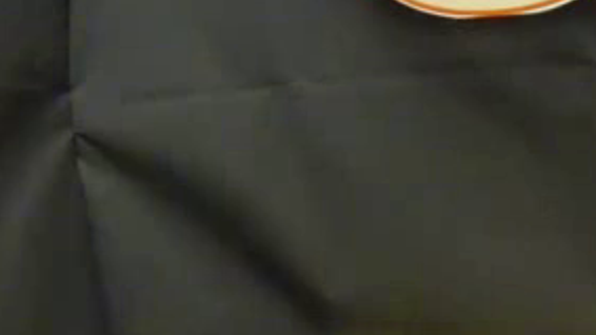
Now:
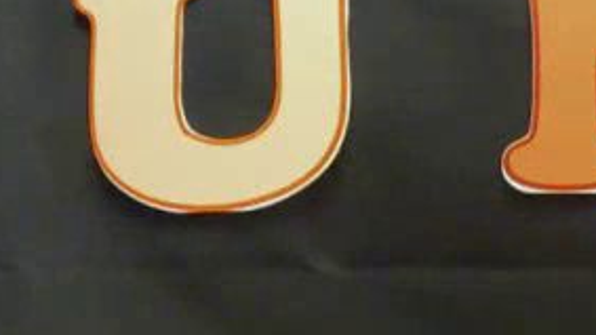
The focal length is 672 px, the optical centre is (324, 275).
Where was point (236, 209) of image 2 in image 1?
[523, 12]
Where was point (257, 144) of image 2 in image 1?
out of view
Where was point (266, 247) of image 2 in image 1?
[550, 47]
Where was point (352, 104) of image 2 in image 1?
out of view
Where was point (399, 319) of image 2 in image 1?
out of view
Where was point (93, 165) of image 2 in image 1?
out of view
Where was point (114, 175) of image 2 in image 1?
out of view
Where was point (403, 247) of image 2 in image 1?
out of view
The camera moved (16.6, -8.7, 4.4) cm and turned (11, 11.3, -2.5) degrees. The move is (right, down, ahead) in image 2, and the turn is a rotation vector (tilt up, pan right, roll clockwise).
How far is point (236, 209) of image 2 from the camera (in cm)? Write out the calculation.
Same point in image 1: (523, 12)
Lens distortion: too large to triangulate
Estimated depth ≈ 63.9 cm
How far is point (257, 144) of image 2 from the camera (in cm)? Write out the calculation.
Same point in image 1: out of view, so can't triangulate
Estimated depth ≈ 63.3 cm
